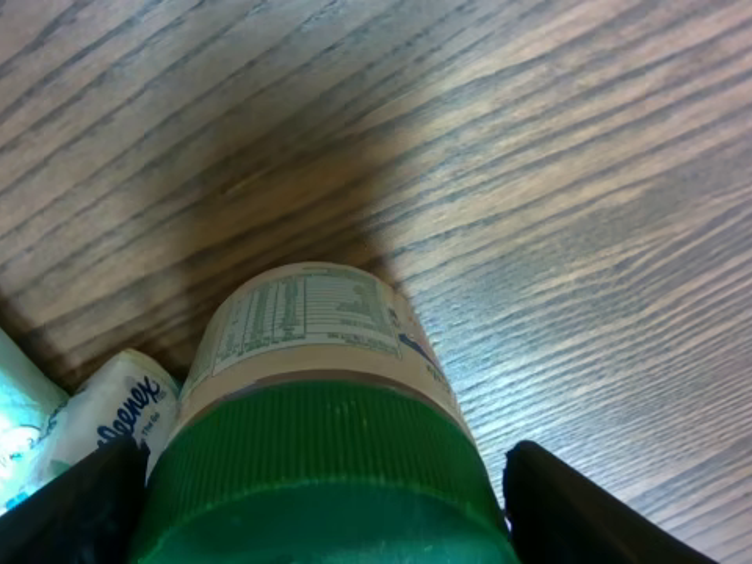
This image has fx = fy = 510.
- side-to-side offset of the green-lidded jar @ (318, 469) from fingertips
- Estimate: 0.3 cm left.
